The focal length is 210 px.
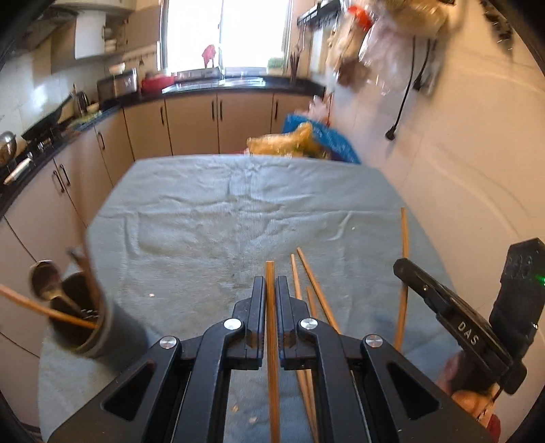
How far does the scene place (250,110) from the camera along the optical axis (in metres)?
1.227

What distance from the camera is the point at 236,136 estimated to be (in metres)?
1.360

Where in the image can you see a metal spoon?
(46, 279)

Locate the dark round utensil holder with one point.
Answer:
(99, 327)

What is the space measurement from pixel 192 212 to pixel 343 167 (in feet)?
1.311

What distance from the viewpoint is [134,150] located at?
4.303ft

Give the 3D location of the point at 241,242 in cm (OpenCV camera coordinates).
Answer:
(-4.4, 2.2, 31.6)

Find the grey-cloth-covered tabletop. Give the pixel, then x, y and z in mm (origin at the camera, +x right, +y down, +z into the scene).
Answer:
[221, 218], at (-83, -16, 348)

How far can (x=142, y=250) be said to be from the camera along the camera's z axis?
0.929 ft

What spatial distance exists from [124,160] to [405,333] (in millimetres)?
1752

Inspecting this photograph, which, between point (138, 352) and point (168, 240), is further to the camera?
point (168, 240)

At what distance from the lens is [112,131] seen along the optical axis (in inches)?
38.92

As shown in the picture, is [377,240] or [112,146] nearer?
[377,240]

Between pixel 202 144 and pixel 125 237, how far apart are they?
4.154 feet

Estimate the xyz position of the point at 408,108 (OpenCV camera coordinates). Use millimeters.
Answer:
(435, -377, 473)

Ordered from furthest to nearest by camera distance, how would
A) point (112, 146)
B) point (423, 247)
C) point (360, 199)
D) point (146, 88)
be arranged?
point (146, 88) → point (112, 146) → point (360, 199) → point (423, 247)

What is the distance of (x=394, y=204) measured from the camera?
1.407 ft

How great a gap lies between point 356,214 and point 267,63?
1756 millimetres

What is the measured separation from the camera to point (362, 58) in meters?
0.462

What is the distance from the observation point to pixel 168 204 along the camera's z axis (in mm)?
363
